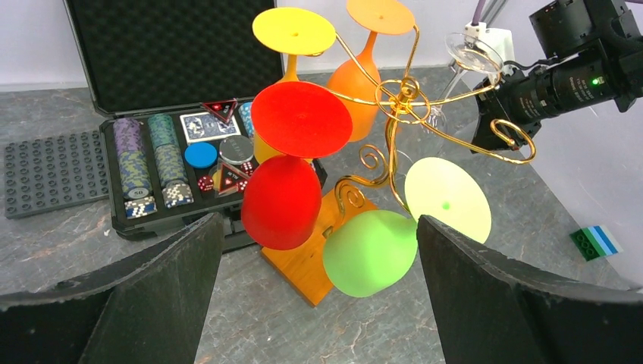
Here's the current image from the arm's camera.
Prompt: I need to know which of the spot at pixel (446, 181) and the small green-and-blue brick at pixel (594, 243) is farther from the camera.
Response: The small green-and-blue brick at pixel (594, 243)

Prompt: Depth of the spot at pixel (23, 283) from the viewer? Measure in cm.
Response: 42.6 cm

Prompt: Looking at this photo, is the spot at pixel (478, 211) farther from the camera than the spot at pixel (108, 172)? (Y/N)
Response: N

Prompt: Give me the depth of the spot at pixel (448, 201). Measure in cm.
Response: 24.6 cm

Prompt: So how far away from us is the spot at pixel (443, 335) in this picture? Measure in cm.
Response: 11.8 cm

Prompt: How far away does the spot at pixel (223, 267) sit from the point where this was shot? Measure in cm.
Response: 50.0 cm

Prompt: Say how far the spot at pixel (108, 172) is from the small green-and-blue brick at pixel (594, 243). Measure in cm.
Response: 92.0 cm

